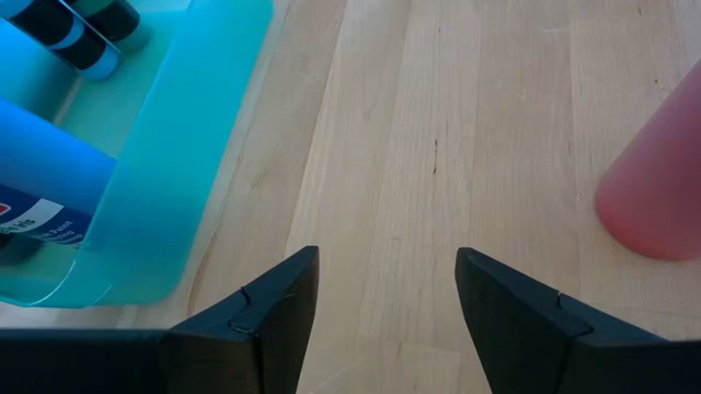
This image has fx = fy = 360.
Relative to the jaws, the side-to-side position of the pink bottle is 94 mm right.
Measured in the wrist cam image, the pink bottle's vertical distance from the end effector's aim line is 15 mm up.
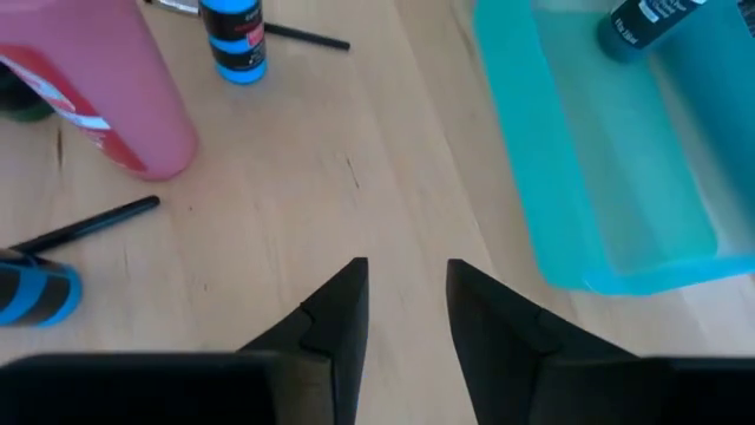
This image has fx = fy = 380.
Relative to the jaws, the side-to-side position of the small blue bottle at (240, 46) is 90 mm left.
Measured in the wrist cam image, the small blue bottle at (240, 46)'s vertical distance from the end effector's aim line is 66 mm up.
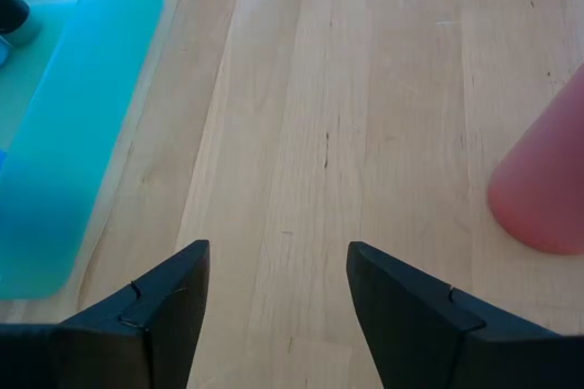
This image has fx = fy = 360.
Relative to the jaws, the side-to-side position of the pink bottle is 94 mm right.
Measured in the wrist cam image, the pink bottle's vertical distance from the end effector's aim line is 15 mm up.
